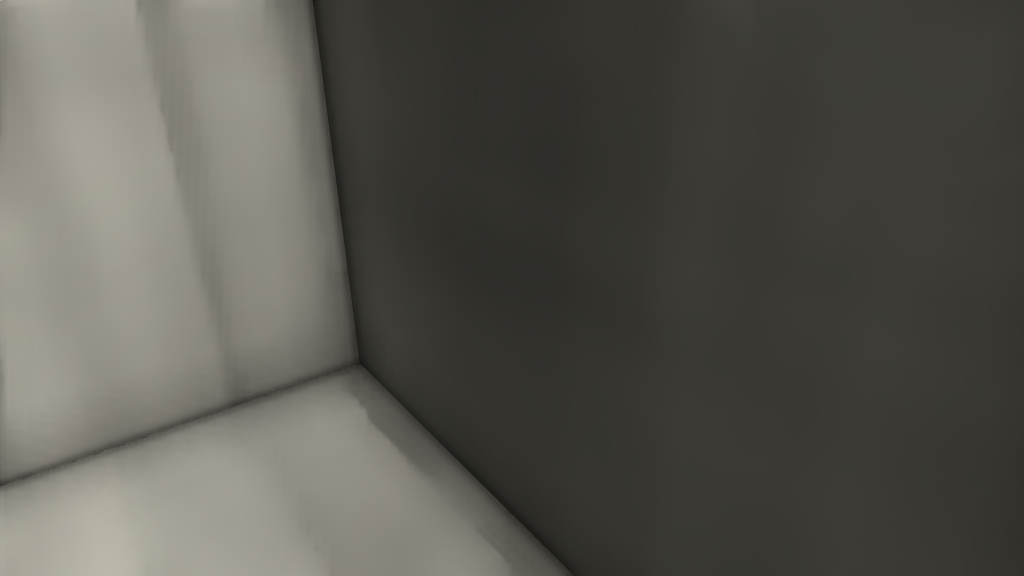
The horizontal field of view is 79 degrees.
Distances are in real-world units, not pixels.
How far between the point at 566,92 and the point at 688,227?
0.058 meters

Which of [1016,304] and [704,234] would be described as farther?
[704,234]

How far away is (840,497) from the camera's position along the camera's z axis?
149 mm

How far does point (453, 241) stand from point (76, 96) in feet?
0.597

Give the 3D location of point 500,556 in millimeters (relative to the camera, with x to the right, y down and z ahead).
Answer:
(-5, 115, 269)

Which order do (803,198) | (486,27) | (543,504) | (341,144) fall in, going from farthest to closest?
1. (341,144)
2. (543,504)
3. (486,27)
4. (803,198)

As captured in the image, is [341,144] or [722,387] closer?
[722,387]

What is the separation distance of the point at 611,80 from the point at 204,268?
0.257 meters

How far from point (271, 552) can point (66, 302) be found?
158 millimetres

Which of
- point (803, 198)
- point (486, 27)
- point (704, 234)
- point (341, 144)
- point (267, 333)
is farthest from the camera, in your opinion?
point (267, 333)

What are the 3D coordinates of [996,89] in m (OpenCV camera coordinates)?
(0.081, -0.033, 0.105)

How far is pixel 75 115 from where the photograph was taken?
0.282 meters

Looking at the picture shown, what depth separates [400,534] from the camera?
0.281 metres

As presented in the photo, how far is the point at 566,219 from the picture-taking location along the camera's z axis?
0.671 ft

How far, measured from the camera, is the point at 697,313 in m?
0.170

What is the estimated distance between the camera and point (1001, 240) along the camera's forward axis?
11.0cm

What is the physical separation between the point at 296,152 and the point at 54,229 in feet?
0.388

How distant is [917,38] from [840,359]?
0.218 feet

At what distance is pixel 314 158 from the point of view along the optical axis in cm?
35.3

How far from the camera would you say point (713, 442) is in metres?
0.177

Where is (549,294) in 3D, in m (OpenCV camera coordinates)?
(0.013, 0.002, 0.223)

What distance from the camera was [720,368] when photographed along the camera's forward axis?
168 mm

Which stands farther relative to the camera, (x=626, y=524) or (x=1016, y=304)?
(x=626, y=524)
